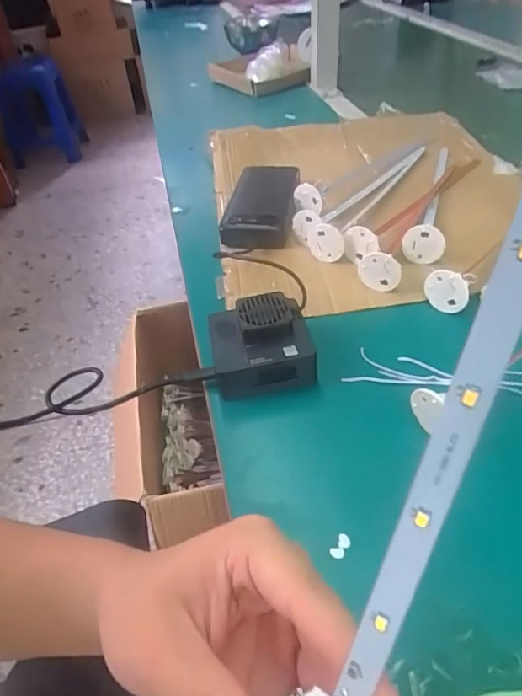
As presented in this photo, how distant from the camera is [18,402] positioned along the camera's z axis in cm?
149.2

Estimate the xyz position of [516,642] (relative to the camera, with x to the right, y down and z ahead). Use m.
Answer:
(0.127, 0.146, 0.240)

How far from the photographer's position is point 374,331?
40.5cm

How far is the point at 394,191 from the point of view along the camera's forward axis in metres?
0.588

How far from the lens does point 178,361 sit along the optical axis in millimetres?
1320

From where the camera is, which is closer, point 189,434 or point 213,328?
point 213,328

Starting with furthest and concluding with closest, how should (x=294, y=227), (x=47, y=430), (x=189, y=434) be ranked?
1. (x=47, y=430)
2. (x=189, y=434)
3. (x=294, y=227)

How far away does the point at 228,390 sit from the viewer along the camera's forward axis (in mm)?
369

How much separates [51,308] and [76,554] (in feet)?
5.930

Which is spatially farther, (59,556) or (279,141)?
(279,141)

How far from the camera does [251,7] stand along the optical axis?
1.646 m

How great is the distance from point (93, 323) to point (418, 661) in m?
1.713

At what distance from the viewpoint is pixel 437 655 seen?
24.0 centimetres

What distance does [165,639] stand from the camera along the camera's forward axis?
173 mm

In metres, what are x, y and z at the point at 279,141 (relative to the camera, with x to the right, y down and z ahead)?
(0.027, -0.295, 0.692)

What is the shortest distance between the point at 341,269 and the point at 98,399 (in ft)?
3.758

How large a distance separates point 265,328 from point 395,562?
0.836 feet

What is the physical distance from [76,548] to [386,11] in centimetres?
174.5

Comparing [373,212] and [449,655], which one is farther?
[373,212]

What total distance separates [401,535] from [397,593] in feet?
0.055

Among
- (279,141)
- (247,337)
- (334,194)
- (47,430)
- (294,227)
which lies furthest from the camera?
(47,430)

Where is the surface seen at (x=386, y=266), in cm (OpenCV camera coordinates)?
(11.3, -7.3, 43.2)

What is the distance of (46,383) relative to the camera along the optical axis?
1.597 m
